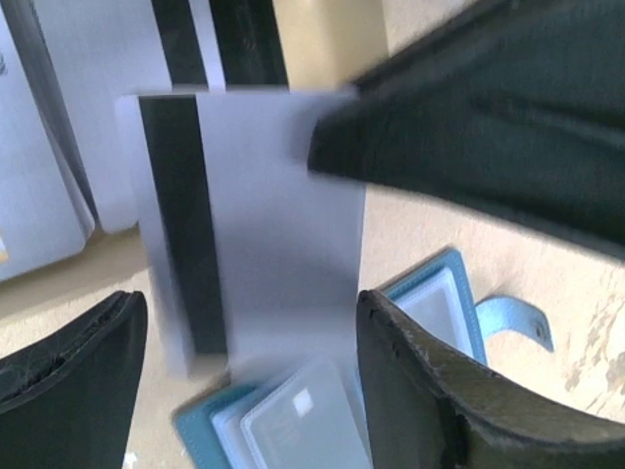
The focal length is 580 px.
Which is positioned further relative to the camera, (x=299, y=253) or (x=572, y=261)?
(x=572, y=261)

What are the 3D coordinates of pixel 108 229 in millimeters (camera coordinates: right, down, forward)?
(-69, -2, 191)

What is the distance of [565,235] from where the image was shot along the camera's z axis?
0.12 metres

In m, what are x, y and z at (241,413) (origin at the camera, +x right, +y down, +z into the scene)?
(-0.030, 0.074, 0.240)

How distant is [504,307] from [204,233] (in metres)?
0.23

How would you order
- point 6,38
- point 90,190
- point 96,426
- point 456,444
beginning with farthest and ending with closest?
point 90,190
point 6,38
point 96,426
point 456,444

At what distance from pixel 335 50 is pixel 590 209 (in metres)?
0.13

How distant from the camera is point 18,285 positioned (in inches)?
6.73

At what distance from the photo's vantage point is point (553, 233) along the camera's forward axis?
11.9 cm

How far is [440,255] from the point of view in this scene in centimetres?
28.9

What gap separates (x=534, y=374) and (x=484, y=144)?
27.7cm

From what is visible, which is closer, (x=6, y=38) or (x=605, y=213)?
(x=605, y=213)

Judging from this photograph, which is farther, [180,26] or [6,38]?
[180,26]

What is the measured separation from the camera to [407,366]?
9.7cm

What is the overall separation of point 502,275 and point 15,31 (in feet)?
0.86

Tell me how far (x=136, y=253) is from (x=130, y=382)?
6.5 cm

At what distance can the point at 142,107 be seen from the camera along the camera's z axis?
12.2cm

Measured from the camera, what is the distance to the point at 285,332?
5.77 inches

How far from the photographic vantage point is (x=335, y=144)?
119 millimetres

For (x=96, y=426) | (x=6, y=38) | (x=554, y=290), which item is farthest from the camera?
(x=554, y=290)

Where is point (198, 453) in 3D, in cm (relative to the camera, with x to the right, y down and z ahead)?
(-5.0, 9.4, 24.9)

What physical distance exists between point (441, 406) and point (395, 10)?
0.20 m

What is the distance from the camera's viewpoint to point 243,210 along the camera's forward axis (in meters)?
0.13
